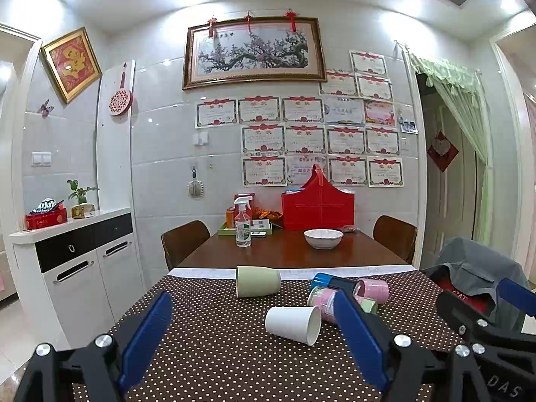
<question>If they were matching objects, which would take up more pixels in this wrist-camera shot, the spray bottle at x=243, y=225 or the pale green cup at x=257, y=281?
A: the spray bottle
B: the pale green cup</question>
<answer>B</answer>
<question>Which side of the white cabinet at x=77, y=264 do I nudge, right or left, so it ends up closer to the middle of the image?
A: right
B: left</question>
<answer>B</answer>
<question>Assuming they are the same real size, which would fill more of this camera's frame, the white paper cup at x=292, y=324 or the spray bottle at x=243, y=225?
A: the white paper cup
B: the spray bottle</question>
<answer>A</answer>
